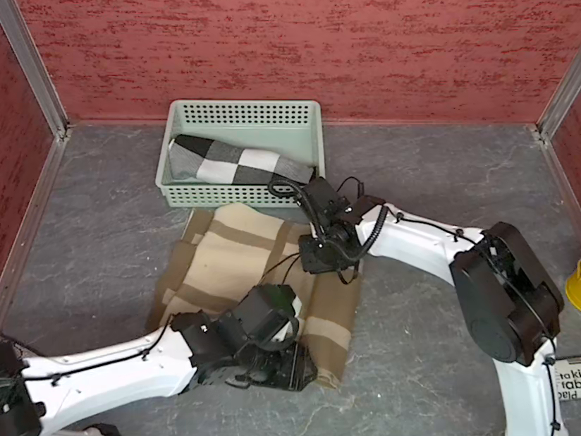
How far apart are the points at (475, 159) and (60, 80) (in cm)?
97.3
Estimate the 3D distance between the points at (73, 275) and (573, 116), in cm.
113.8
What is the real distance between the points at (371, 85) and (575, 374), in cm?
69.1
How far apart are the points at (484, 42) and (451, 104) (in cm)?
18.0
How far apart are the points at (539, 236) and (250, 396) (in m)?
0.658
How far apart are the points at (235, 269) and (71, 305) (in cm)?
30.7
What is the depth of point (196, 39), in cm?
107.5
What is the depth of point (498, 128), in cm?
123.5
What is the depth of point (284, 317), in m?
0.658
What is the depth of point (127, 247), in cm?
101.3
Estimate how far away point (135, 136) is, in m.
1.210
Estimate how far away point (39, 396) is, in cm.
44.6
